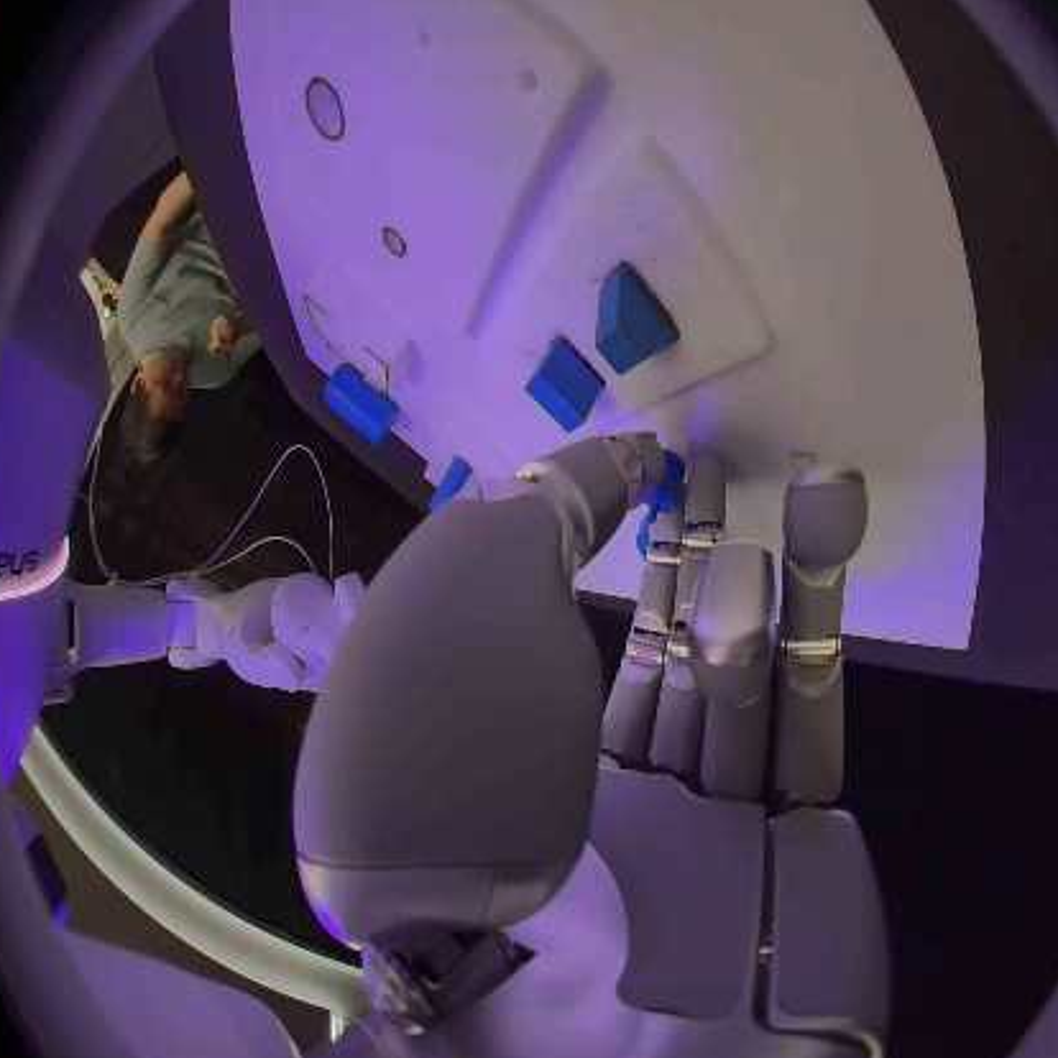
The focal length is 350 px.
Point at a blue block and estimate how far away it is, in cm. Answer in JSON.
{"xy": [632, 323], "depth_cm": 7.9}
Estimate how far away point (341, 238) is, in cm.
11.4
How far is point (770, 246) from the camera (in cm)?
6.1
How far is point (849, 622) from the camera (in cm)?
17.0
